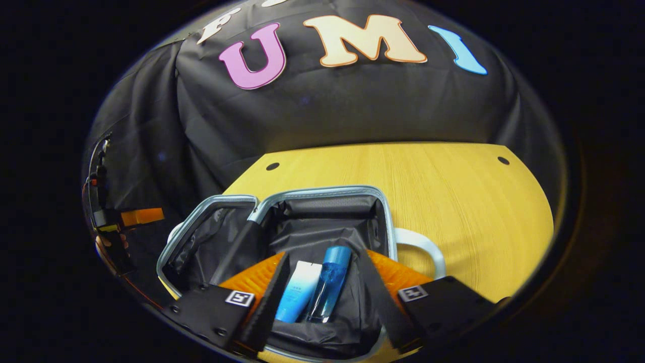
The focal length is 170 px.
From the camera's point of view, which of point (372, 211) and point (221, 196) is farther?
point (221, 196)

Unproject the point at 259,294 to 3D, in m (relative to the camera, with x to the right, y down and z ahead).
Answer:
(-0.037, 0.073, 0.068)

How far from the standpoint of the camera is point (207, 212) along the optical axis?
1.228 feet

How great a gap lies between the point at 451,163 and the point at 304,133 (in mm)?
560

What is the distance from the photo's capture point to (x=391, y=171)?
44.5 centimetres

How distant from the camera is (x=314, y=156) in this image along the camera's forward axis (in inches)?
24.02

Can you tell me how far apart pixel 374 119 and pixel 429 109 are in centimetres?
22.7

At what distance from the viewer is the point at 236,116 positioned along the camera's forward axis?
0.56 meters

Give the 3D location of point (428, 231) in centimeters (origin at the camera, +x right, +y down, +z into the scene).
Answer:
(21.1, 10.5, 25.8)

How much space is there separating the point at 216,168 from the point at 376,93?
0.88m

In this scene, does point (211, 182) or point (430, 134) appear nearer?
point (430, 134)

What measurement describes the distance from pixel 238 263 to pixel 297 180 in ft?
1.12

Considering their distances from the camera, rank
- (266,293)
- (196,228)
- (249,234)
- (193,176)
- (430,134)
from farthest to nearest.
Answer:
(193,176), (430,134), (196,228), (249,234), (266,293)

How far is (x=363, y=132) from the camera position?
0.56m

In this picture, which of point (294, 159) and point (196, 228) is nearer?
point (196, 228)

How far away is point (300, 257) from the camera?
0.887 feet

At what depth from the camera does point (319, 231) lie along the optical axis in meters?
0.31

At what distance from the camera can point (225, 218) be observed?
35.5 centimetres

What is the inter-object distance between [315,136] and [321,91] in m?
0.20

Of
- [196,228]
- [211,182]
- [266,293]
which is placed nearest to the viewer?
[266,293]

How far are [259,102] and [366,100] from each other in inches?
15.88

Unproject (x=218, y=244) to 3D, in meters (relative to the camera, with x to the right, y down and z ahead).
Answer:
(-0.236, 0.152, 0.286)

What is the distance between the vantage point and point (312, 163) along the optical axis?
22.43 inches
